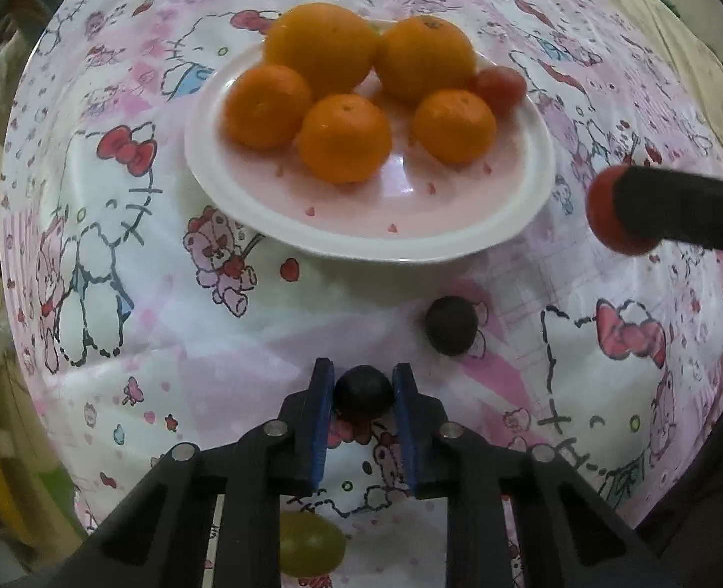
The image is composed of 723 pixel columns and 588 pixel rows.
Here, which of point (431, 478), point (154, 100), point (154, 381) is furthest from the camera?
point (154, 100)

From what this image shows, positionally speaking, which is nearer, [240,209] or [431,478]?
[431,478]

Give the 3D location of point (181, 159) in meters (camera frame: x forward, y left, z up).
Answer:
(0.129, 0.093, 0.069)

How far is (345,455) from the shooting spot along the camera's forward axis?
0.368ft

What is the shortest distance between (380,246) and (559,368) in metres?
0.11

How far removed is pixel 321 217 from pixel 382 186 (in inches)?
1.47

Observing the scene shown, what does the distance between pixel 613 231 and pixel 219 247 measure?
149 mm

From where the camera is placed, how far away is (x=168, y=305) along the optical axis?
111mm

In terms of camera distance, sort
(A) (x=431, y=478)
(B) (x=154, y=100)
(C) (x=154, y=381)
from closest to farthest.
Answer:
(A) (x=431, y=478), (C) (x=154, y=381), (B) (x=154, y=100)

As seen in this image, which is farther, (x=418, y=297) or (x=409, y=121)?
(x=409, y=121)

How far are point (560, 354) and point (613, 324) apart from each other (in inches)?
1.74

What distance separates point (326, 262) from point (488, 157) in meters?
0.11

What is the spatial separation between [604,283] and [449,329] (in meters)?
0.11

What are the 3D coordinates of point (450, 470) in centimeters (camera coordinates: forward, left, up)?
(6.6, -2.2, -4.4)

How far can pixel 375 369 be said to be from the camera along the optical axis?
0.386 ft

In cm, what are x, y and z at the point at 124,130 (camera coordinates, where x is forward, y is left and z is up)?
(12.0, 13.9, 9.5)

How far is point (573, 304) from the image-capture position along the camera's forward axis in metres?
0.14

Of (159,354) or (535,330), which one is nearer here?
(159,354)

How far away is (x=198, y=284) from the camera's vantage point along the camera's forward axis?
0.393 feet

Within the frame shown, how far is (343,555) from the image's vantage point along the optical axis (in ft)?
0.27

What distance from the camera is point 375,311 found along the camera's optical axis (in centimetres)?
12.9

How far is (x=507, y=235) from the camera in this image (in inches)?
4.27

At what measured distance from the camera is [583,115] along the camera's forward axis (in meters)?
0.16
